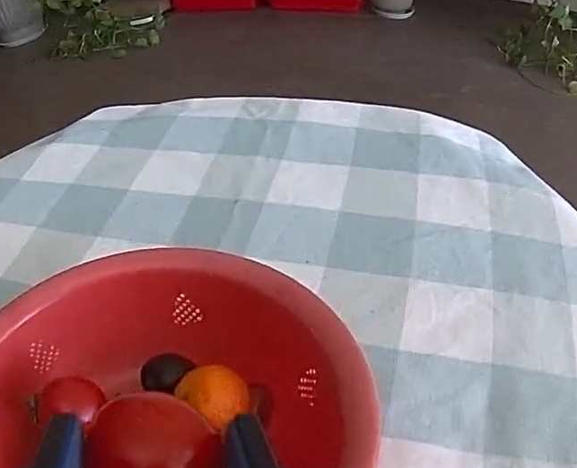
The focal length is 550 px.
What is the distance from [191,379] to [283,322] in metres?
0.05

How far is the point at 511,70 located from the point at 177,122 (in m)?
1.43

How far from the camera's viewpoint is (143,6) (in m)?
2.04

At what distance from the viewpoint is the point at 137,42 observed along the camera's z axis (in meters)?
1.84

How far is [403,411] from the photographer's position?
0.869 ft

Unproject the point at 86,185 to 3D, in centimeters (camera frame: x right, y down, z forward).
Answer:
(-16.0, -4.1, 41.9)

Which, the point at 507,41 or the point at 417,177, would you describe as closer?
the point at 417,177

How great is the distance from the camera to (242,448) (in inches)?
4.07

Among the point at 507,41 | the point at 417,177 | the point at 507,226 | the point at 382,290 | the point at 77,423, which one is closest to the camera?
the point at 77,423

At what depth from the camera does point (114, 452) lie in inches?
4.15

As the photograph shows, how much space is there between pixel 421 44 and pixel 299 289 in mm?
1657

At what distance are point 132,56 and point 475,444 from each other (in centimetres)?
181.7

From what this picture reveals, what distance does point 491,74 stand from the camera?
5.122 ft

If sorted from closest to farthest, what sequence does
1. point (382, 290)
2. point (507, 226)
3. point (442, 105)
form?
point (382, 290) → point (507, 226) → point (442, 105)

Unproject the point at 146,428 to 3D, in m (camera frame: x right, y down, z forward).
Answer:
(-0.029, 0.041, 0.109)

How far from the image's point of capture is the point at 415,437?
25.4 cm

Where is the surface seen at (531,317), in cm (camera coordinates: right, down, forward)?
(14.8, 4.5, 30.4)

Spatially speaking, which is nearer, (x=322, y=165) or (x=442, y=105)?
(x=322, y=165)

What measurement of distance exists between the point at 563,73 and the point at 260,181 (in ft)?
4.92

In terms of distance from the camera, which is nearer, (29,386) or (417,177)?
(29,386)

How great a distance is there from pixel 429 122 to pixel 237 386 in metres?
0.31

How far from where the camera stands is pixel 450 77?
5.080ft

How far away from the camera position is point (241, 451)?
10.3 cm
